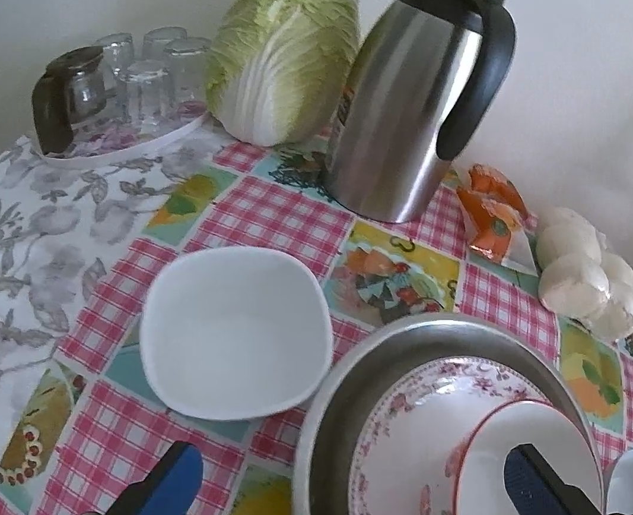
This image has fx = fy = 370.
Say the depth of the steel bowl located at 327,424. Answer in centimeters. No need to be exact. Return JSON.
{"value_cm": 17}

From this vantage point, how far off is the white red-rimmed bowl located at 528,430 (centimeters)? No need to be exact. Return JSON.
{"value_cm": 16}

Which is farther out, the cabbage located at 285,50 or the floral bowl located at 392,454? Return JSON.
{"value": "cabbage"}

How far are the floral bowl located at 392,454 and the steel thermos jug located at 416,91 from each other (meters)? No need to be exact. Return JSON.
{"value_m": 0.27}

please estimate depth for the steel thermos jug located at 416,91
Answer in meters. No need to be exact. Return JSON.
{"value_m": 0.28}

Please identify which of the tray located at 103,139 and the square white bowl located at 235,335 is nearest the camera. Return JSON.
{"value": "square white bowl"}

